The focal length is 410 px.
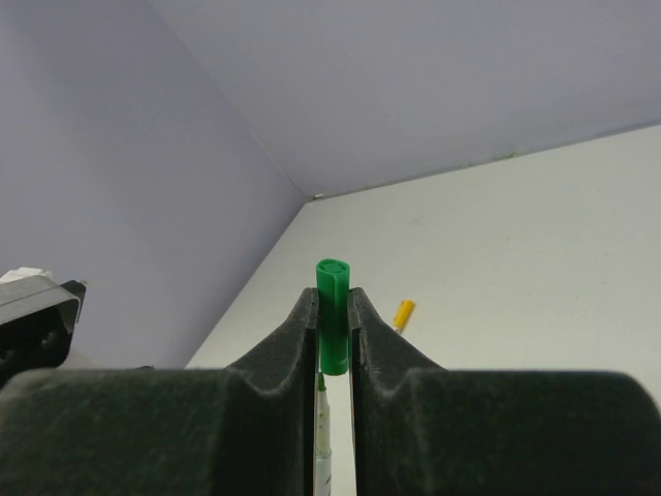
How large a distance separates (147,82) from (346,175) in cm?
42.6

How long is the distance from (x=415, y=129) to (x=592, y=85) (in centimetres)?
26.8

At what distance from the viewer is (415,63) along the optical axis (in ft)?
2.012

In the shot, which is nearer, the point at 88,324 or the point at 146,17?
the point at 88,324

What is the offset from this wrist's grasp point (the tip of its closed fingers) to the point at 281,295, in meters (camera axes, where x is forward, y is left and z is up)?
(0.586, 0.100, -0.059)

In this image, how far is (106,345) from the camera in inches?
27.52

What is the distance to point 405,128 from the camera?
71.3cm

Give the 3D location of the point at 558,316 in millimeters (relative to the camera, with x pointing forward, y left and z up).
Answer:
(386, -212, -61)

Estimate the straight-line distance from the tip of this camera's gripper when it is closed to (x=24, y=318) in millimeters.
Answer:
126

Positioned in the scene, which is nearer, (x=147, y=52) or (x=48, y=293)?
(x=48, y=293)

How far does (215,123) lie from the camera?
0.853 m

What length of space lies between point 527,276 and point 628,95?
0.934ft

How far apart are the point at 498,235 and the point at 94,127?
68.2cm

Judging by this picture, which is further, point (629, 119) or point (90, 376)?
point (629, 119)

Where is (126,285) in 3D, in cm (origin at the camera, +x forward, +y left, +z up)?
(72.4, 38.0, -5.8)

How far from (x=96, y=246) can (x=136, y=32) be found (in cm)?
40.7

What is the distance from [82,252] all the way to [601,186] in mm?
773

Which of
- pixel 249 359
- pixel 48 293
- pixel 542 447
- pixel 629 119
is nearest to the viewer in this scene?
pixel 542 447

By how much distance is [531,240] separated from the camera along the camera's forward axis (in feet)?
1.558

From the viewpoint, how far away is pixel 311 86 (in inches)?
29.17

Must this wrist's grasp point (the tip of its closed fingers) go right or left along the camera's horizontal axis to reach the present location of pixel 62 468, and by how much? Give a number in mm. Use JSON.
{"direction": "left", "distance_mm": 20}

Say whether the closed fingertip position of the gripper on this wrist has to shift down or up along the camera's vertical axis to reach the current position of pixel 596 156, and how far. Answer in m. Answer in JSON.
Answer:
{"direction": "up", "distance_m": 0.139}

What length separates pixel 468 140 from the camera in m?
0.669

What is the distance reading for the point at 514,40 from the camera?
0.523 metres

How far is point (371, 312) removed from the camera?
116 millimetres

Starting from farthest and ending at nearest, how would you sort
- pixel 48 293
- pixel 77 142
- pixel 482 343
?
pixel 77 142
pixel 482 343
pixel 48 293

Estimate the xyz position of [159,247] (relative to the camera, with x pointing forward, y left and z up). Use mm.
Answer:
(767, 338, 11)
